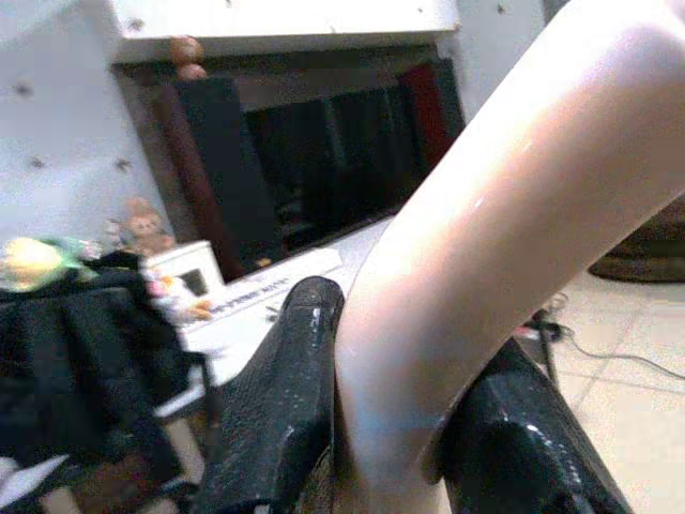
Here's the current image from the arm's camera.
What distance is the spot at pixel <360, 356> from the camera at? The spot at pixel <360, 356> sits about 6.3 centimeters away.
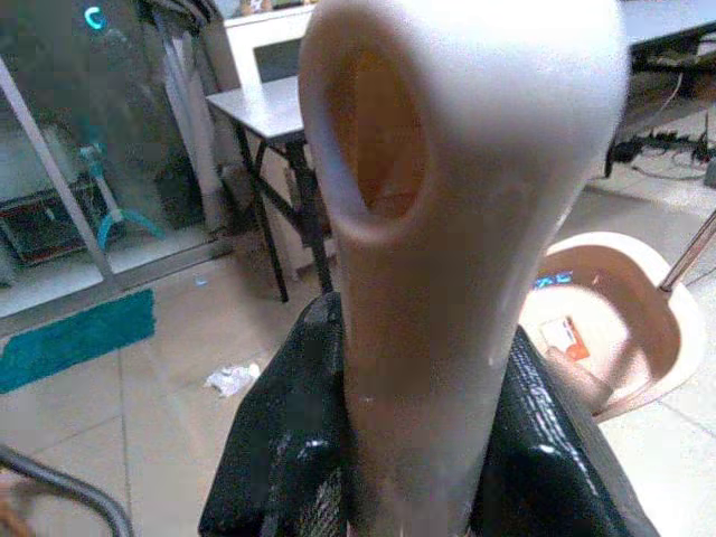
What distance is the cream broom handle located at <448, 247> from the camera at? The cream broom handle located at <448, 247> sits about 5.5 centimeters away.
